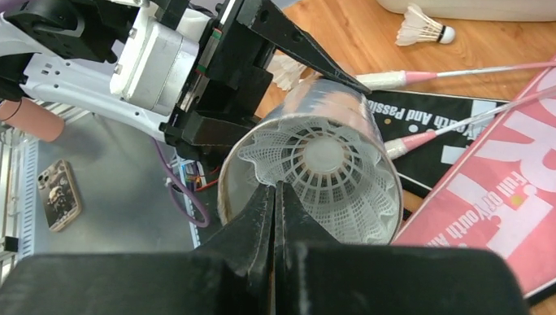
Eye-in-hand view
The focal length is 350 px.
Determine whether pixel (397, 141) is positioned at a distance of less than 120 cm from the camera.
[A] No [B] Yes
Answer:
[B] Yes
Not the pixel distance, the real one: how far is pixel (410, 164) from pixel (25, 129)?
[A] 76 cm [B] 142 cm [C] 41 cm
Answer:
[A] 76 cm
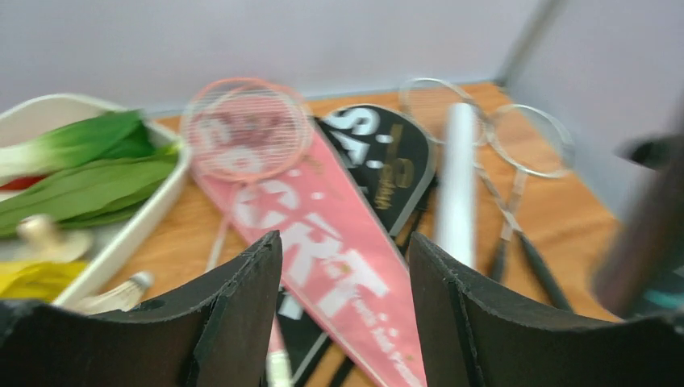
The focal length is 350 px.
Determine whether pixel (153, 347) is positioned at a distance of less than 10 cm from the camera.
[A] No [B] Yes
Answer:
[B] Yes
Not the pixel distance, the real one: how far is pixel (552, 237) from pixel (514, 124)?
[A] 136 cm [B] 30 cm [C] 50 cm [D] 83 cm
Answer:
[B] 30 cm
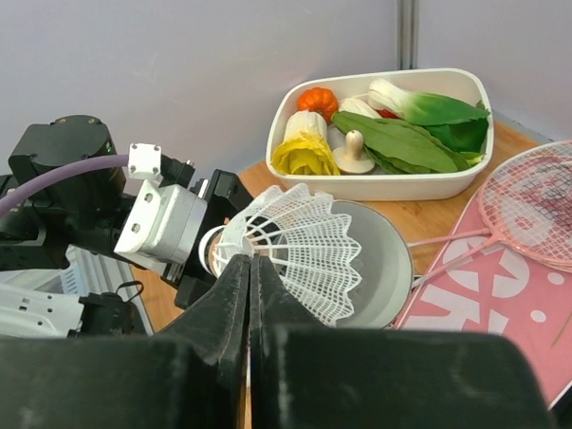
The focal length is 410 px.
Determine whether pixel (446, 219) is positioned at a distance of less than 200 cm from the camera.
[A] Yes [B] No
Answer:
[A] Yes
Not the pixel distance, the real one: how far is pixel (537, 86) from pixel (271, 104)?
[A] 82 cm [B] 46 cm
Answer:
[B] 46 cm
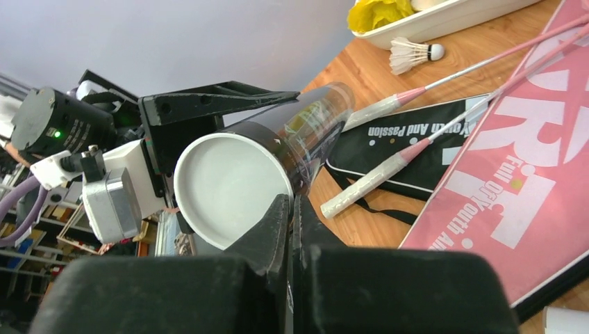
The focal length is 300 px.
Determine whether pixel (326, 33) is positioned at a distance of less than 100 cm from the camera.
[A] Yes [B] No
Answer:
[A] Yes
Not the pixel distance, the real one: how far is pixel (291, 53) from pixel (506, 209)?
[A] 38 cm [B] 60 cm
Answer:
[B] 60 cm
